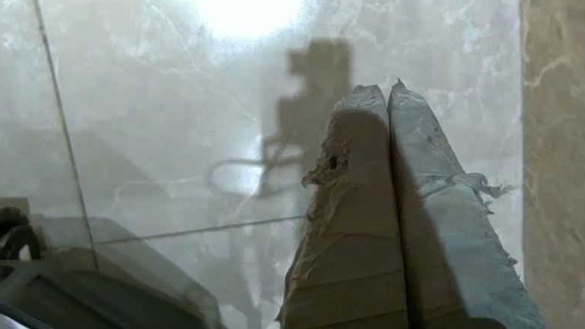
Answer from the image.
Operator: Which is at a greater distance from the camera, pixel (x=241, y=102) or pixel (x=571, y=35)?
Robot: pixel (x=241, y=102)
Operator: Tell me the distance between the camera and pixel (x=257, y=41). Measure in cm.
Robot: 55.1
Operator: I want the one farther from the camera, pixel (x=424, y=39) or pixel (x=252, y=314).
Robot: pixel (x=252, y=314)
Operator: How much deeper does pixel (x=456, y=123) sit in the image than pixel (x=5, y=270) (cm)?
Robot: 13.8
